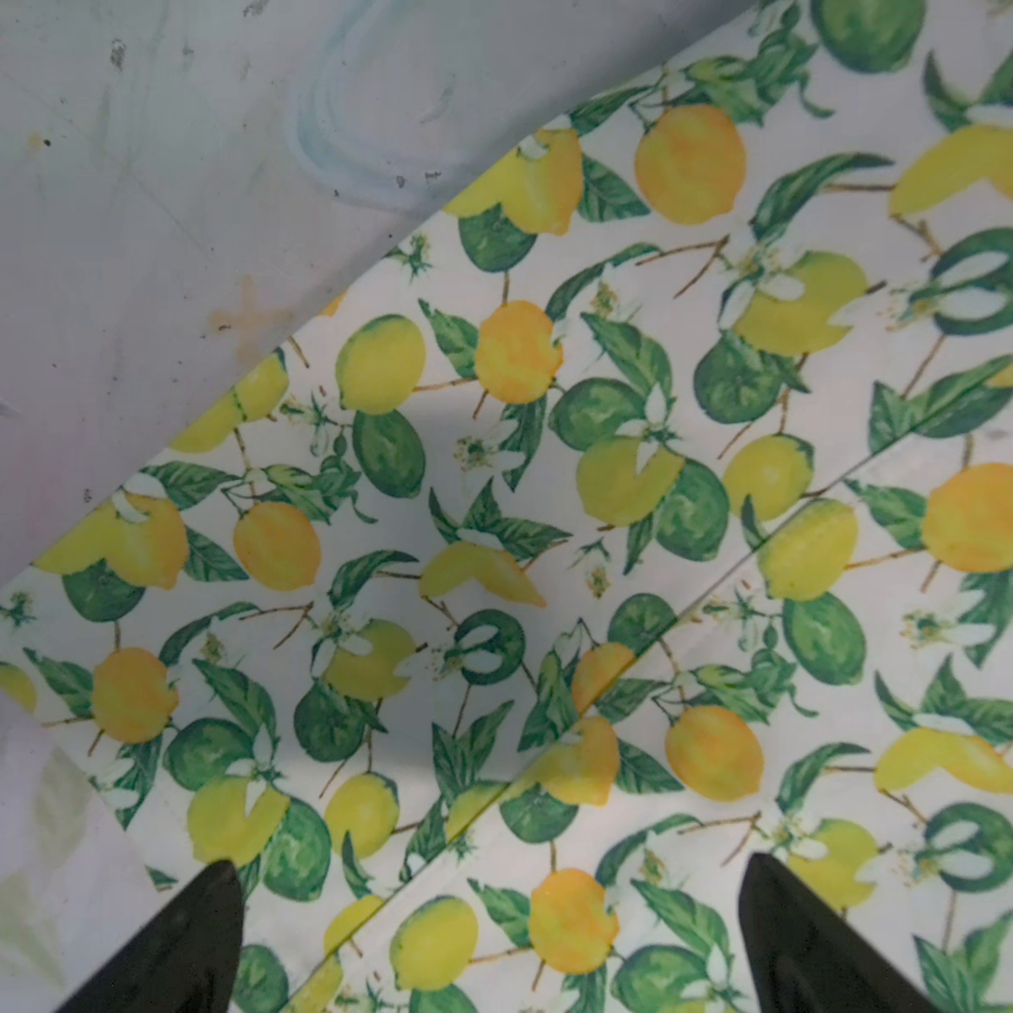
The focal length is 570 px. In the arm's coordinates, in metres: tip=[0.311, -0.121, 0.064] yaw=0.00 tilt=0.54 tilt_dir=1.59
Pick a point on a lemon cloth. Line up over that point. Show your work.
Lemon cloth: at (758, 504)
Where the gripper would land: (497, 755)
Offset right in the picture ≈ 0.067 m
Offset up in the picture ≈ 0.059 m
Picture right, in the arm's axes = (cos(yaw), sin(yaw)) = (cos(0.00), sin(0.00)) = (1.000, 0.000)
Picture up, in the arm's axes = (-sin(yaw), cos(yaw)) = (0.000, 1.000)
Move = offset right * picture right + offset up * picture up = 0.067 * (1.000, 0.000) + 0.059 * (0.000, 1.000) = (0.067, 0.059) m
Target = tip + move = (0.311, -0.121) + (0.067, 0.059) = (0.378, -0.062) m
Length of the move = sqrt(0.067^2 + 0.059^2) = 0.089 m
Already lined up (within 0.02 m)? 0.089 >= 0.02, so no
